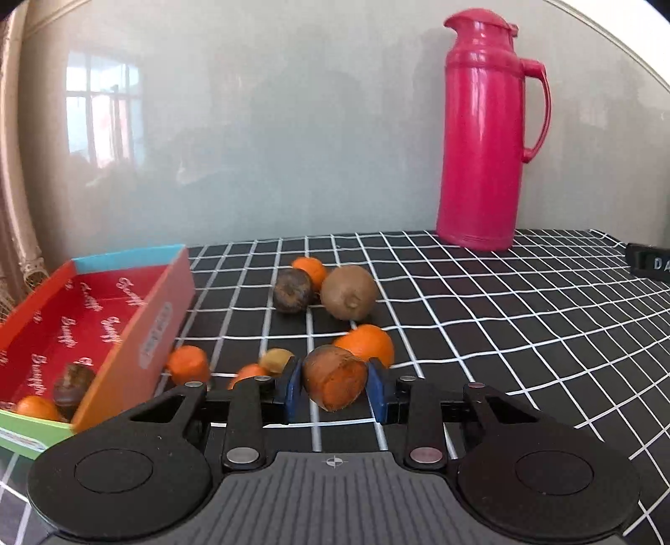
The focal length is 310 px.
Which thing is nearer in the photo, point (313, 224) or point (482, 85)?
point (482, 85)

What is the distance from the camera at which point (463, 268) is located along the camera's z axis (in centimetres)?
37.1

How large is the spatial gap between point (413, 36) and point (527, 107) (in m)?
0.252

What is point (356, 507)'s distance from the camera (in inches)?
1.82

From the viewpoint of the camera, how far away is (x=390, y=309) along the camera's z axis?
0.968ft

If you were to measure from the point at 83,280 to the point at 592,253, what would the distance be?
796 millimetres

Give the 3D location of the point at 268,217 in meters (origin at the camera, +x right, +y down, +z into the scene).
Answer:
(-0.108, -0.117, 0.487)

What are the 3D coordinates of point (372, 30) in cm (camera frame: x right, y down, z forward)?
(5.9, -40.5, 36.2)

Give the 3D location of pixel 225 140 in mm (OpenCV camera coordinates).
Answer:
(-168, -230, 423)

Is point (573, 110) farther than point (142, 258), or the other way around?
point (573, 110)

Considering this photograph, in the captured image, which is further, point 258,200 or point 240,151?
point 258,200

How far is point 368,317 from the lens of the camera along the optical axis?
28.3 cm

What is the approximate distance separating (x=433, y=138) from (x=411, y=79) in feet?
0.350

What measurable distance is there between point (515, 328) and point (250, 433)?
0.889 ft

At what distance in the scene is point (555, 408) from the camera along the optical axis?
0.569 ft

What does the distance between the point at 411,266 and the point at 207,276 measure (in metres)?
0.253

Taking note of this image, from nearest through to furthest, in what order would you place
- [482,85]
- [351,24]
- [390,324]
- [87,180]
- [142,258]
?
[390,324]
[142,258]
[482,85]
[351,24]
[87,180]

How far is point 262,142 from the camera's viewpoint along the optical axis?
43.3 centimetres

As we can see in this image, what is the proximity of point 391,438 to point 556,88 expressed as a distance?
688mm

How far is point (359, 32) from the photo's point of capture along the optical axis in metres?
0.363

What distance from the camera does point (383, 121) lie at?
437 millimetres

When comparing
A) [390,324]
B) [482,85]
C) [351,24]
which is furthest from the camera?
[351,24]

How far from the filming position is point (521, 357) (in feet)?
0.739
